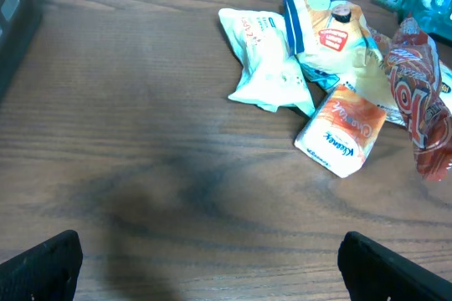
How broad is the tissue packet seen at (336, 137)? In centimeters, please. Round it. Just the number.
5
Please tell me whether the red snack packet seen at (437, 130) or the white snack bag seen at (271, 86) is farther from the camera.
white snack bag
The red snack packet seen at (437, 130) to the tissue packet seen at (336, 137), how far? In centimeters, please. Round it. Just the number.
8
